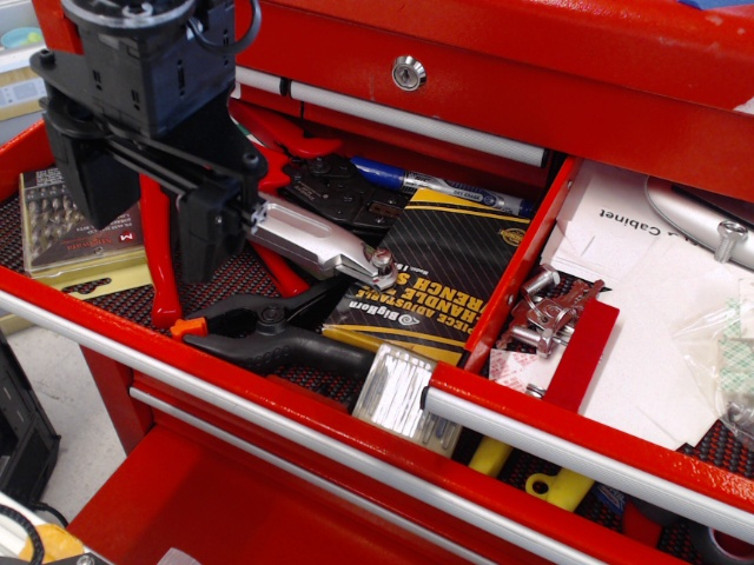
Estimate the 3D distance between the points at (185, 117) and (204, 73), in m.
0.016
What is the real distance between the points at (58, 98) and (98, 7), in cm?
7.1
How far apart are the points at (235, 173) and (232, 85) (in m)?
0.046
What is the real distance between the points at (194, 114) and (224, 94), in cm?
1.6
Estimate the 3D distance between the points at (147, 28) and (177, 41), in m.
0.019
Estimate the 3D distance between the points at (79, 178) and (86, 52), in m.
0.061
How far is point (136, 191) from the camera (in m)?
0.307
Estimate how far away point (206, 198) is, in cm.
24.4
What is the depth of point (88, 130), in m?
0.265
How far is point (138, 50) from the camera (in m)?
0.213
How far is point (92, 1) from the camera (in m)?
0.205
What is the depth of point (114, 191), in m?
0.295
